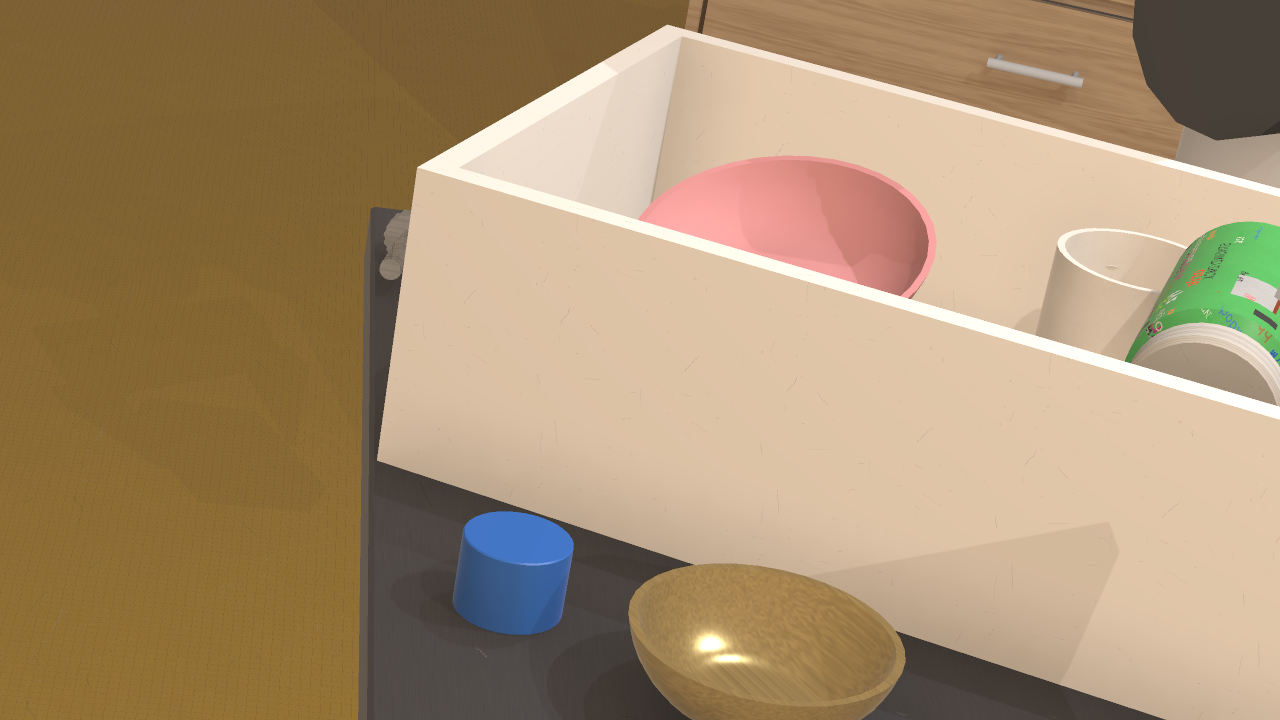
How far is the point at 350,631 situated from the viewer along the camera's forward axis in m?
2.341

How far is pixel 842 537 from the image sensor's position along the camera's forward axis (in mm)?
945

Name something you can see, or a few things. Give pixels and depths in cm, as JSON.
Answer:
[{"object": "cylinder", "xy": [512, 573], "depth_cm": 89.1}]

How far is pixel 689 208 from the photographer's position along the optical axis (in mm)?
1045

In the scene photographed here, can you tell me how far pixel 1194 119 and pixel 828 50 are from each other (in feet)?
5.965

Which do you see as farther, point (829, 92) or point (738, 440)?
point (829, 92)

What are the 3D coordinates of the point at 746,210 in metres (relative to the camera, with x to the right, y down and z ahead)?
(0.043, -0.060, 1.053)

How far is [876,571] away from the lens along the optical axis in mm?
945

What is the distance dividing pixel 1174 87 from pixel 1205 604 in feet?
1.099

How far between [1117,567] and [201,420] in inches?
73.81

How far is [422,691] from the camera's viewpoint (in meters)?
0.857

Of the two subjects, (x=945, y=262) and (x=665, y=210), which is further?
(x=945, y=262)

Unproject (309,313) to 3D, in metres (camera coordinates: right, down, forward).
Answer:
(-0.374, -0.053, 2.979)

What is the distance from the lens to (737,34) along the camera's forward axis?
2979 mm

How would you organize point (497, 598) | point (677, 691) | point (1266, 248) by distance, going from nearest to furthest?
point (677, 691)
point (497, 598)
point (1266, 248)

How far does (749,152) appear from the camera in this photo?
118.2cm

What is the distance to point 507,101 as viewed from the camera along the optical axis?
12.483ft

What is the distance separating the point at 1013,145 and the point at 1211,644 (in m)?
0.301
